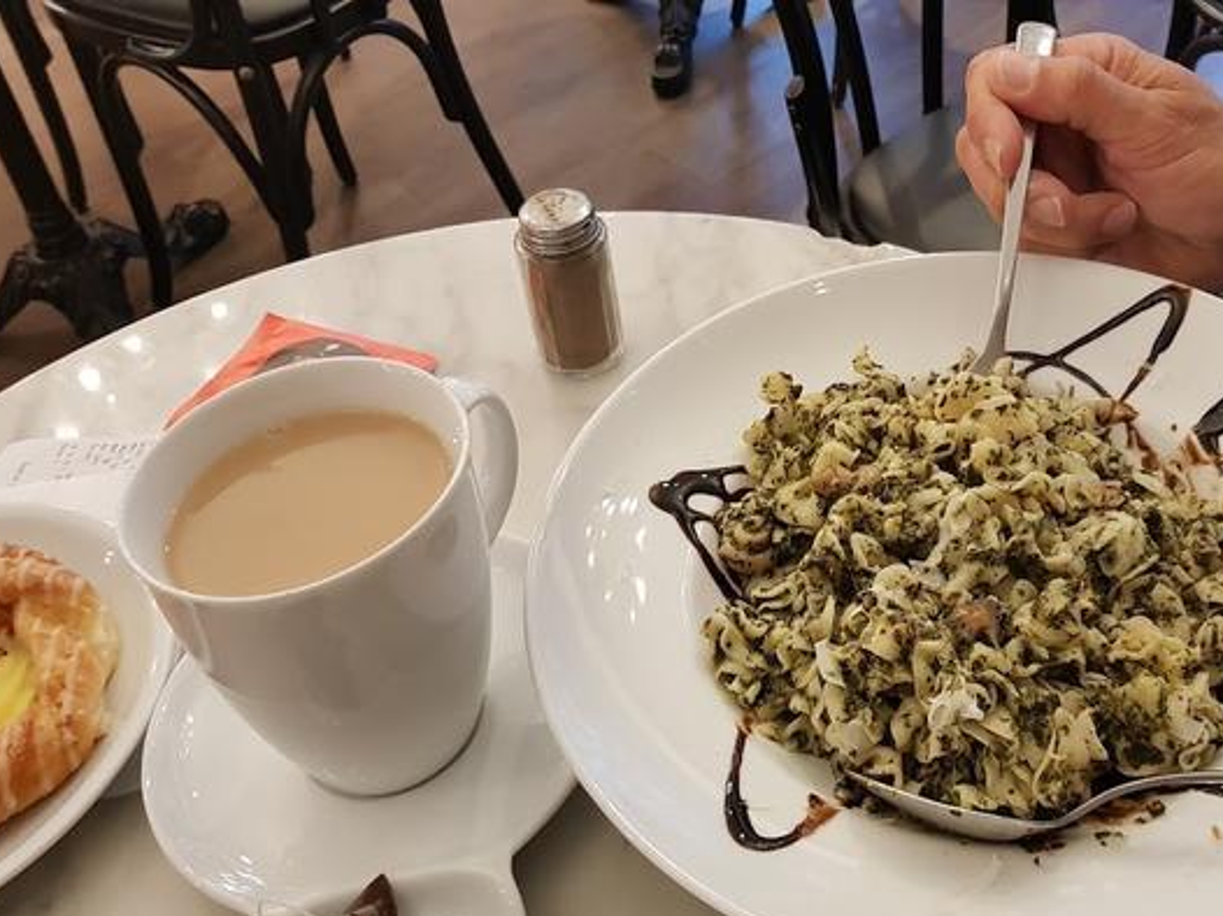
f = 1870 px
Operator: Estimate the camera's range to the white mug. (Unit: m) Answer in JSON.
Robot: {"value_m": 0.519}
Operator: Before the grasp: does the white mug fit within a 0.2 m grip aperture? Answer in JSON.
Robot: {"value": true}
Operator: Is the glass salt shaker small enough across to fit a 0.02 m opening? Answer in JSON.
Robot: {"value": false}
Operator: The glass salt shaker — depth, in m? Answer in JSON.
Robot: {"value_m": 0.723}
